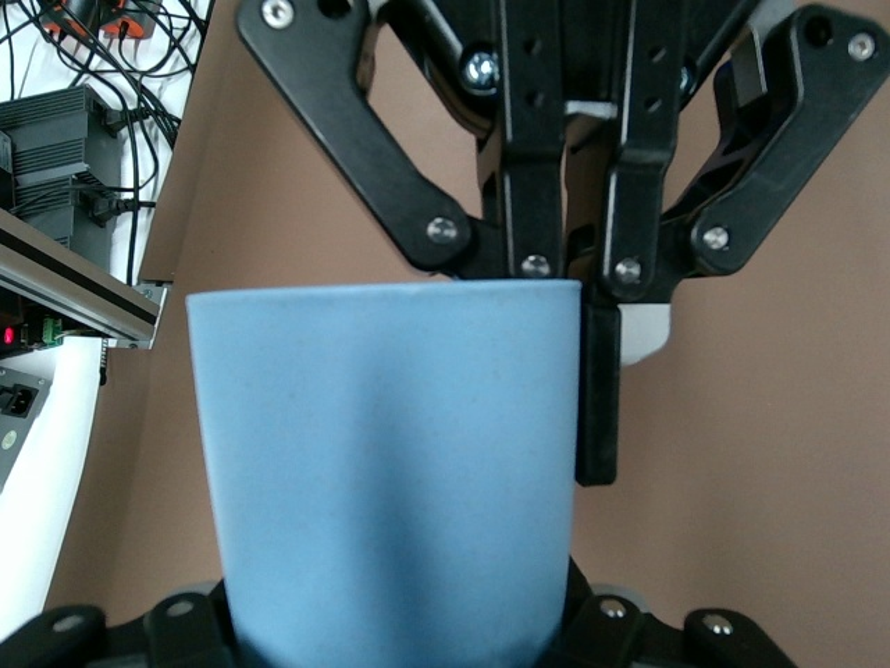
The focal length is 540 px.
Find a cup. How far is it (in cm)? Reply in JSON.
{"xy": [391, 425], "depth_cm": 8.9}
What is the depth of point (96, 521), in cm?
49.8
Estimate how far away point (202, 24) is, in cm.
67.2
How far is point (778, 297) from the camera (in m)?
0.505
